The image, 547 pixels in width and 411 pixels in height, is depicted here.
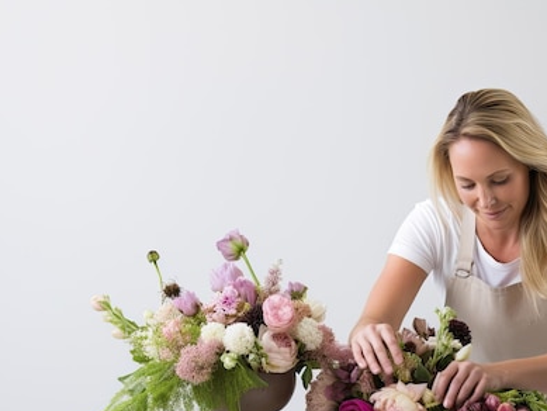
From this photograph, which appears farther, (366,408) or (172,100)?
(172,100)

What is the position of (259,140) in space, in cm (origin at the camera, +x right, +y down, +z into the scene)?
(-7, -31, 579)

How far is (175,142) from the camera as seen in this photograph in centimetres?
584

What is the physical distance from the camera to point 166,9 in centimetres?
589

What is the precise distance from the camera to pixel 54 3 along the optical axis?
594 cm

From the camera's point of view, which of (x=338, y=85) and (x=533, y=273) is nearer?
(x=533, y=273)

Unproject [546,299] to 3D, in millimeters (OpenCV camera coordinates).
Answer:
(723, 248, 3189)

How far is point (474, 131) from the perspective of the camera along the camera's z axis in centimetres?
291

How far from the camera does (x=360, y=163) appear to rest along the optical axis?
574 cm

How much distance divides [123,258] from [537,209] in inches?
122

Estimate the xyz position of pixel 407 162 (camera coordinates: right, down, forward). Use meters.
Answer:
(0.63, -0.20, 5.72)

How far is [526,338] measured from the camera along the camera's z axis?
326 centimetres

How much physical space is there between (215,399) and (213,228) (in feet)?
11.7

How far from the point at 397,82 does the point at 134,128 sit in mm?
1292

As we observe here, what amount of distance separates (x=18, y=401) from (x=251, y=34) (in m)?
2.11

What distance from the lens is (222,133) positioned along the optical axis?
5.81 m

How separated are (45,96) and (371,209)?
1697mm

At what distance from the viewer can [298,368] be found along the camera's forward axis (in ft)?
7.58

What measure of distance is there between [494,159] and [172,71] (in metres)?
3.20

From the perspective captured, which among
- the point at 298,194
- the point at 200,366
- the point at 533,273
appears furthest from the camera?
the point at 298,194

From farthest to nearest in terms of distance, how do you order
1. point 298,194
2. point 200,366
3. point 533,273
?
1. point 298,194
2. point 533,273
3. point 200,366

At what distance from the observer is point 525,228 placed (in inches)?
122

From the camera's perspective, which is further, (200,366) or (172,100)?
(172,100)
